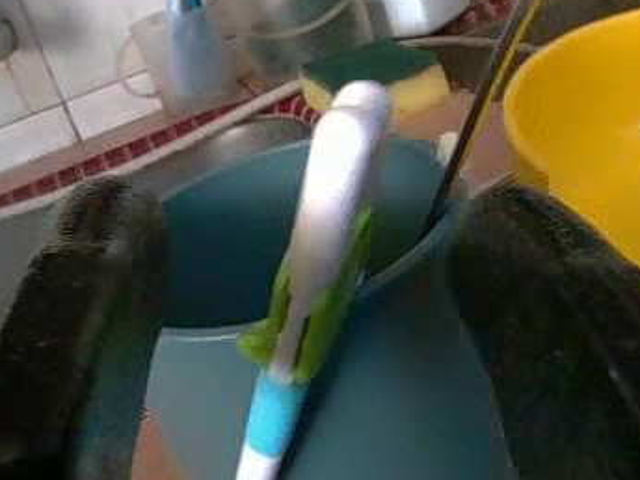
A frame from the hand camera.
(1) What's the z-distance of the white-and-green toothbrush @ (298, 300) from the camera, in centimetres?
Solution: 11.2 cm
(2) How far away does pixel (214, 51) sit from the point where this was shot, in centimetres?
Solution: 57.6 cm
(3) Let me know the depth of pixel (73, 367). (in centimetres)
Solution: 6.3 cm
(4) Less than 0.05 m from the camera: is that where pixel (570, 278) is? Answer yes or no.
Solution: no
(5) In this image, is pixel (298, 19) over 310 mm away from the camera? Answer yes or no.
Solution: yes
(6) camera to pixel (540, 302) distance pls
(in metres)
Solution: 0.082 m
